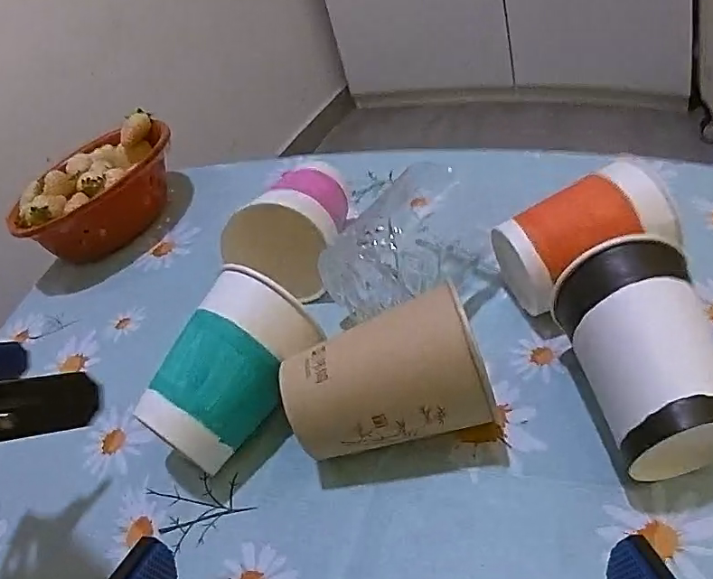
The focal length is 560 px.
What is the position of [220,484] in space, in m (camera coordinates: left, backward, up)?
(0.073, -0.273, -0.100)

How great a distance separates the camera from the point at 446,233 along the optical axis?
293 millimetres

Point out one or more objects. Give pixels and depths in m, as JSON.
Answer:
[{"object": "brown cup", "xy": [395, 377], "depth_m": 0.229}, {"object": "teal cup", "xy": [223, 381], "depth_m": 0.257}]

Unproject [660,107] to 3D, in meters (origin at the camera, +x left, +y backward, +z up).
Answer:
(-0.847, -1.368, 0.564)

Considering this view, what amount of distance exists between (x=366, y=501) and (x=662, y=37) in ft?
4.942

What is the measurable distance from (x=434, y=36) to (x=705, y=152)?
0.801 metres

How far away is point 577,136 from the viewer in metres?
1.322

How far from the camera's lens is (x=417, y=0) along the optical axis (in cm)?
141.7

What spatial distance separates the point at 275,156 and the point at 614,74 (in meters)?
0.955

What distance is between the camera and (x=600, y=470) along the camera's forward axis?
225mm

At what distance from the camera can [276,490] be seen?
262 millimetres

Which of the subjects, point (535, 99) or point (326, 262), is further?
point (535, 99)

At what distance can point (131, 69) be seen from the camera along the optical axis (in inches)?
37.10

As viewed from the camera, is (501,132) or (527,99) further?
(527,99)

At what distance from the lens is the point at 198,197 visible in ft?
1.764

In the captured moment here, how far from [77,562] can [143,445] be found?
82 millimetres

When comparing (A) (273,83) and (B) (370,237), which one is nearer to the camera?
(B) (370,237)

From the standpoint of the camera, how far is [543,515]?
21.6 centimetres
